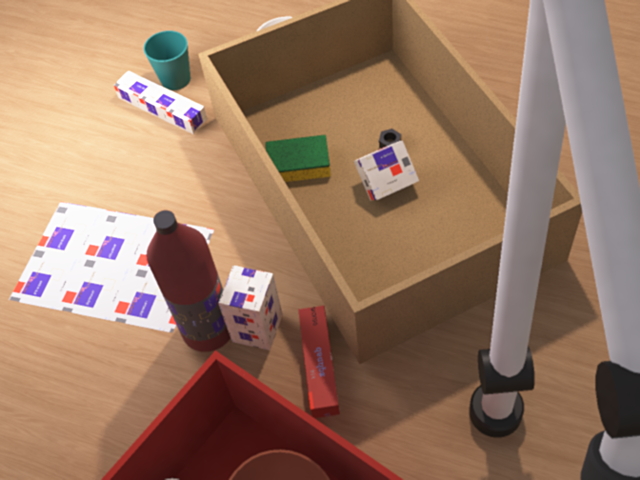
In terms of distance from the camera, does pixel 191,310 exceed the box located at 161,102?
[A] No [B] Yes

A

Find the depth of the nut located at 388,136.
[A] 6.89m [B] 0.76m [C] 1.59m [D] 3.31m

C

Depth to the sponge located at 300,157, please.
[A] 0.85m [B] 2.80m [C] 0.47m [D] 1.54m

D

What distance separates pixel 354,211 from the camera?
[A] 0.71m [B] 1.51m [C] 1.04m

B

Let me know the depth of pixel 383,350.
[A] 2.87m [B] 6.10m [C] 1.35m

C

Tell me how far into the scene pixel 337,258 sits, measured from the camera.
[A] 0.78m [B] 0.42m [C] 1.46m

C

